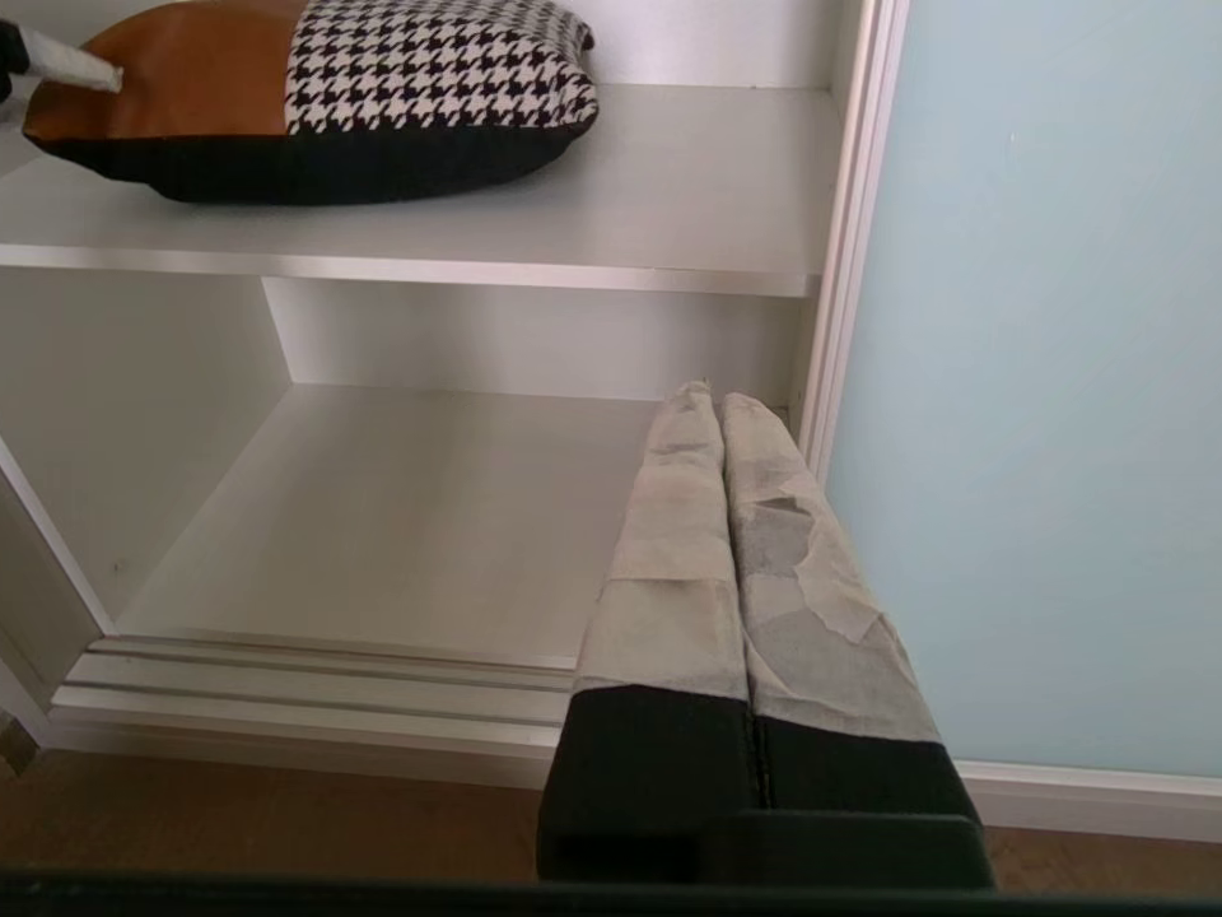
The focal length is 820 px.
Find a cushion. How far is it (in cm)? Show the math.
Position in the image: (325, 99)
Edge pixels: (31, 102), (597, 102)
Span in the image = 597 - 31 = 566 px
Real span ~ 38.9 cm
Distance = focal length * real span / span in the image = 820 * 38.9 / 566 = 56.4 cm
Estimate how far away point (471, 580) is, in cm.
92.1
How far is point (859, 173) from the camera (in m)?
0.437
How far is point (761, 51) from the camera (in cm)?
88.5
